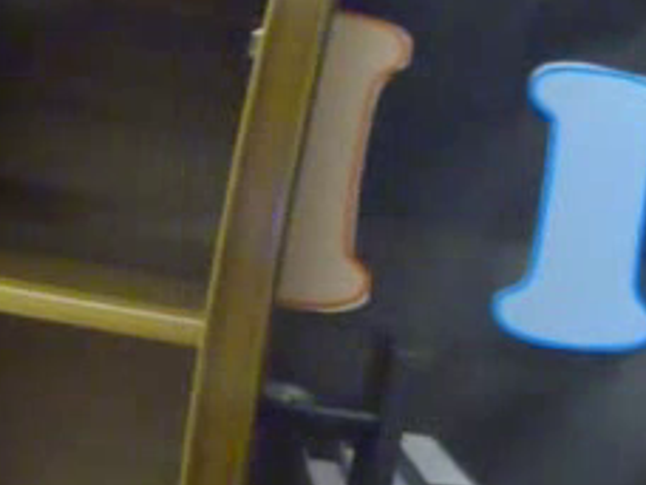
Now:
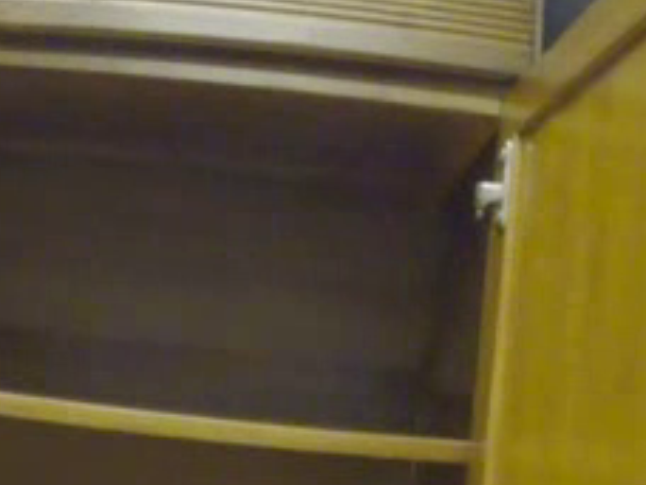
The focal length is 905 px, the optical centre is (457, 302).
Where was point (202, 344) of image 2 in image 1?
[44, 204]
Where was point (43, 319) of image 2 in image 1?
out of view
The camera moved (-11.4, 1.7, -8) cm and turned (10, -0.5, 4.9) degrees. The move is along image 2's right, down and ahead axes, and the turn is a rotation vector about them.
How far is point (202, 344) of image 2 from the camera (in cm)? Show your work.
In image 1: (44, 204)
Lens distortion: too large to triangulate
Depth ≈ 78.6 cm
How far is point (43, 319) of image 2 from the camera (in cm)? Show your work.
In image 1: out of view, so can't triangulate
Depth ≈ 75.4 cm
